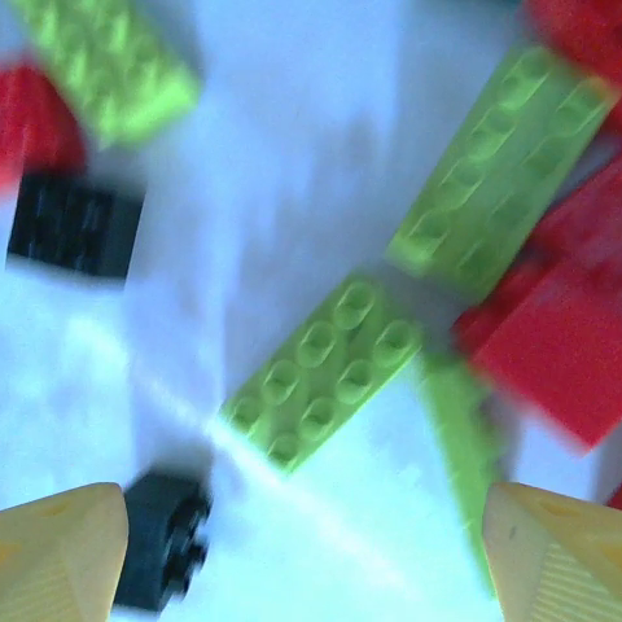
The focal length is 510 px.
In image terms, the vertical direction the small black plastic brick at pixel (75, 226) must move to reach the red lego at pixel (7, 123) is up.
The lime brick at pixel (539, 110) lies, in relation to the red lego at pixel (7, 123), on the right side of it in the image.
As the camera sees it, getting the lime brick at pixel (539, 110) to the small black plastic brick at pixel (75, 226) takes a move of 132 mm left, 27 mm down and 22 mm forward.
